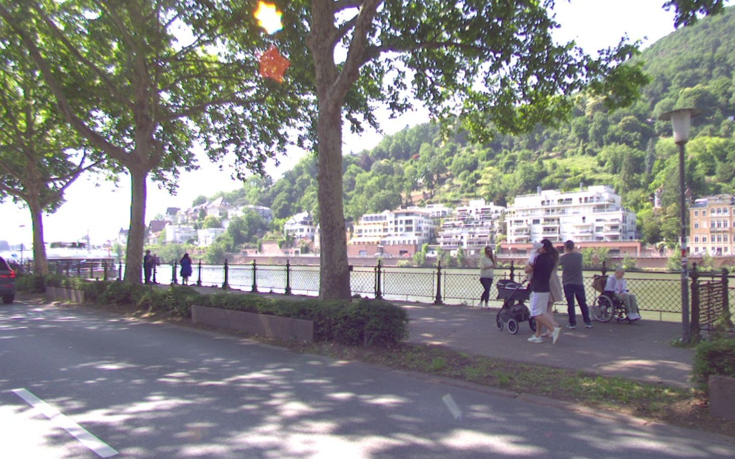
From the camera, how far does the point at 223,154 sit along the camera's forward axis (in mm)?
28357

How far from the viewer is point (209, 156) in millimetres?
28309

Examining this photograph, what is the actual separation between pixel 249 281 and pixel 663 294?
608 inches

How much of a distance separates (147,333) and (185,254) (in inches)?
643

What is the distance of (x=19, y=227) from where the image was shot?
40.1 metres

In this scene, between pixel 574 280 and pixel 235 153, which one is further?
pixel 235 153

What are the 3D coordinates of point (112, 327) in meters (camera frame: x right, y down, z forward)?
(-5.69, 2.14, 11.83)

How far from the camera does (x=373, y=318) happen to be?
7.71m

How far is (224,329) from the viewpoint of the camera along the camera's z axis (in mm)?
10850

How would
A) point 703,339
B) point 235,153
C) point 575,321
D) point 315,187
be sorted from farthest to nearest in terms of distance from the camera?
point 235,153, point 315,187, point 575,321, point 703,339

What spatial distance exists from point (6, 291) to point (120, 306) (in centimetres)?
502

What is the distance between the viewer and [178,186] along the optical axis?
36795 mm

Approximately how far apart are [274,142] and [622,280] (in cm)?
1852

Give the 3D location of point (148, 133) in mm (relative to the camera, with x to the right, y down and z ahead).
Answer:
(-7919, -3409, 19401)

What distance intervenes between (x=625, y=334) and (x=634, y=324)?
139cm

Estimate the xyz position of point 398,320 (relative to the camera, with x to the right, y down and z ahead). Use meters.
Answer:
(0.49, 1.38, 7.89)

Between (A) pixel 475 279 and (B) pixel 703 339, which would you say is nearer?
(B) pixel 703 339

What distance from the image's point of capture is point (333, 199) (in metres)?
11.6

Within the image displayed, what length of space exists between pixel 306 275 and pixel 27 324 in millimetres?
8364

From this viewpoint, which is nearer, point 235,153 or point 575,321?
point 575,321

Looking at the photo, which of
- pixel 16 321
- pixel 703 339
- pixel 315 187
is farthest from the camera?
pixel 16 321

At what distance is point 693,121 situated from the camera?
25.8 feet

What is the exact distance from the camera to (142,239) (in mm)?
20760
